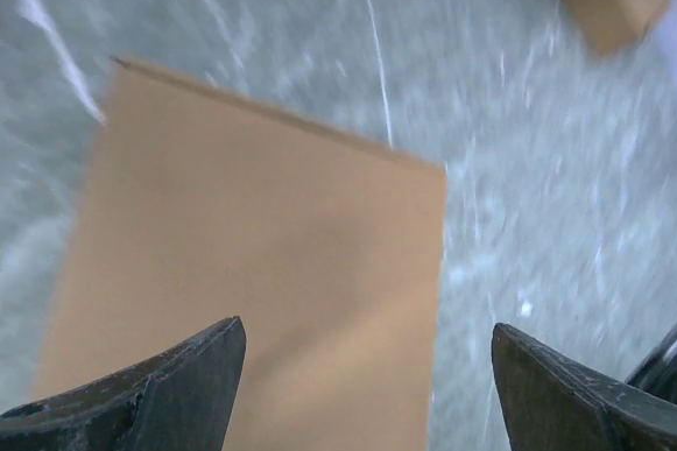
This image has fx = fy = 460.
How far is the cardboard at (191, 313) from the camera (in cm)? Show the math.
Physical size: about 17.8 cm
Endpoints: (59, 282), (430, 371)
Size in pixels = sqrt((430 - 59)^2 + (371 - 282)^2) = 382 px
Distance = focal length * physical size / size in pixels = 460 * 17.8 / 382 = 21.4 cm
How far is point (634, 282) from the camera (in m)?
0.45
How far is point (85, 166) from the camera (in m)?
0.24
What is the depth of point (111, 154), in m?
0.19
